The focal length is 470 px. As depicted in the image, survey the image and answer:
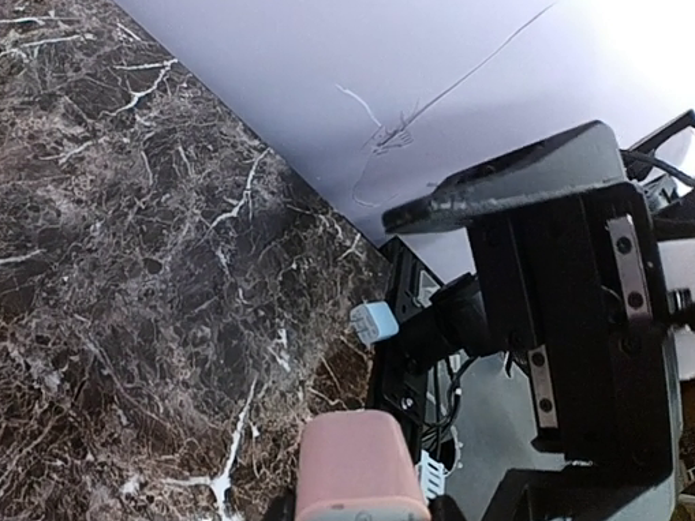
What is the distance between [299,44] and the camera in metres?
0.591

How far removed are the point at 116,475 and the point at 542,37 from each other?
0.649m

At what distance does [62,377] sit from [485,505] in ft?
1.574

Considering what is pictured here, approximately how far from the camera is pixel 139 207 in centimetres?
37.8

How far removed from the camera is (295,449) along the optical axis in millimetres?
357

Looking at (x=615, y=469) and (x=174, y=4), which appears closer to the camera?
(x=615, y=469)

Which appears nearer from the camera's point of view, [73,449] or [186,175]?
[73,449]

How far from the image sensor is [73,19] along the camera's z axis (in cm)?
43.1

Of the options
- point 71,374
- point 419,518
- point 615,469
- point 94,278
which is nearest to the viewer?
point 419,518

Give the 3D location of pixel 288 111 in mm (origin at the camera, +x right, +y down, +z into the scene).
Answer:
(-85, -215, 648)

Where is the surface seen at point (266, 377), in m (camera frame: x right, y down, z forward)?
(-0.068, 0.098, 0.381)

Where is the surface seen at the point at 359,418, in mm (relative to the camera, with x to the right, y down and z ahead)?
(3, 40, 113)

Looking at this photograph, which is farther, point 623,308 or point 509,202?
point 623,308

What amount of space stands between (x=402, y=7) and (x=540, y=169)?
525mm

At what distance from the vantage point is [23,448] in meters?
0.207

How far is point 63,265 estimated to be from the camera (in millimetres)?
292

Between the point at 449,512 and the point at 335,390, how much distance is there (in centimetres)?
36.2

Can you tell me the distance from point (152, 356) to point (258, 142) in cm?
34.8

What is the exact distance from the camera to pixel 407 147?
65.2 centimetres

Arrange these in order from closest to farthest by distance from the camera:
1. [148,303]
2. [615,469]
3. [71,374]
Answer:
[615,469]
[71,374]
[148,303]

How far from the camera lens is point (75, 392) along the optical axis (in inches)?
9.93

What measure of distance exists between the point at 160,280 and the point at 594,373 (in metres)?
0.315

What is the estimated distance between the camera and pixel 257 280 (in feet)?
1.446
